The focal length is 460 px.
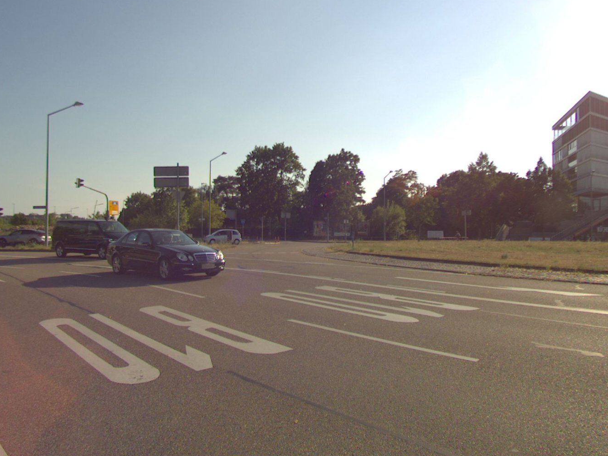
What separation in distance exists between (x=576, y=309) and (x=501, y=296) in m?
1.57

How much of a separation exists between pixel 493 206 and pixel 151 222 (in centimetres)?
4704

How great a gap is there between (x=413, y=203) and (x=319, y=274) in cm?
5834

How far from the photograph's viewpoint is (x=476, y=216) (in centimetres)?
6815

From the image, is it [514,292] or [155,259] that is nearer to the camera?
[514,292]

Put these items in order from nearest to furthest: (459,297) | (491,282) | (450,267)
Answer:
(459,297) → (491,282) → (450,267)

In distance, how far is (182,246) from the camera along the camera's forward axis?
14.0 m

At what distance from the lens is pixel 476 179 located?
6918cm

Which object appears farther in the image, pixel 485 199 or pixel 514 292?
pixel 485 199

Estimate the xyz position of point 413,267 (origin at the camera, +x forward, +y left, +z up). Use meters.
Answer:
(16.17, -3.80, -1.33)

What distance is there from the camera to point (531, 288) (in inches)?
437

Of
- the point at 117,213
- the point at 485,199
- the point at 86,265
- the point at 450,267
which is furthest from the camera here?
the point at 485,199

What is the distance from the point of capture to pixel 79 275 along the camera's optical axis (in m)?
14.6

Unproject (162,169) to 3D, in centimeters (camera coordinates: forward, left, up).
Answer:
(2577, 820, 326)

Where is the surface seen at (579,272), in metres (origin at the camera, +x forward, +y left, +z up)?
(13.62, -7.93, -1.24)

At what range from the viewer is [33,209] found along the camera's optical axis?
31971 mm

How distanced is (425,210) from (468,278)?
188 feet

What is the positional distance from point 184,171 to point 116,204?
1039 inches

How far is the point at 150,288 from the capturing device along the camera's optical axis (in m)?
11.2

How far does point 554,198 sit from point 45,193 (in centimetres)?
6460

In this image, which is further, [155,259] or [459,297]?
[155,259]

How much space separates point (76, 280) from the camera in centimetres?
1327

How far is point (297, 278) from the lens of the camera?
43.8ft
